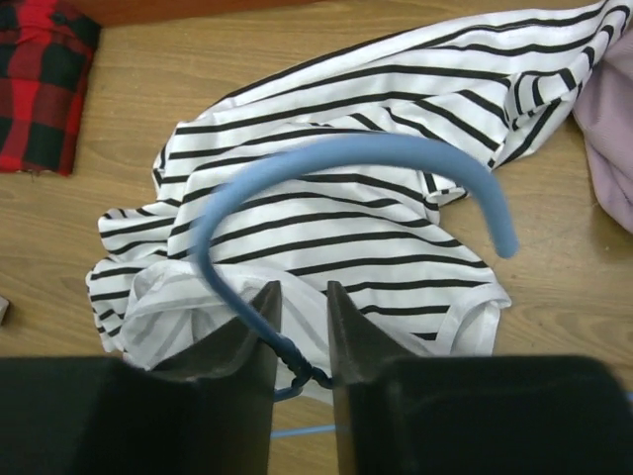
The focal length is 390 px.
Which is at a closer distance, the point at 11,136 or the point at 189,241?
the point at 189,241

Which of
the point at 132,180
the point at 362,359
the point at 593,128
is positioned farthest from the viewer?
the point at 132,180

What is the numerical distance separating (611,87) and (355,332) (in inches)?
9.67

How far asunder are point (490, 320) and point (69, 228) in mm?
387

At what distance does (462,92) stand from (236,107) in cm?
16.9

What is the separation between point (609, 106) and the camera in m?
0.23

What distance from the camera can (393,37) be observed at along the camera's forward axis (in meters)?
0.30

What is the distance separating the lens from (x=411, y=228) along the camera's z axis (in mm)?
262

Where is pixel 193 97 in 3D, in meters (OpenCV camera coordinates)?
(-0.114, -0.129, 0.350)

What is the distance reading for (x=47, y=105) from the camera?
1.193 ft

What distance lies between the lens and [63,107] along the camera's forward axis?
1.204 feet

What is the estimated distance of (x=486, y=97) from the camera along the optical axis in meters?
0.26

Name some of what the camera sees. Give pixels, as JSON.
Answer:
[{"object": "hook", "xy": [345, 153]}]

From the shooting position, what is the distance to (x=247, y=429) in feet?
0.29

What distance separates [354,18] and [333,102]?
0.269 feet

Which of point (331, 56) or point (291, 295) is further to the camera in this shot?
point (331, 56)

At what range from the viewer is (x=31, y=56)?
0.37 metres

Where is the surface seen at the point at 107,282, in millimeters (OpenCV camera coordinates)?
(-172, 35, 313)
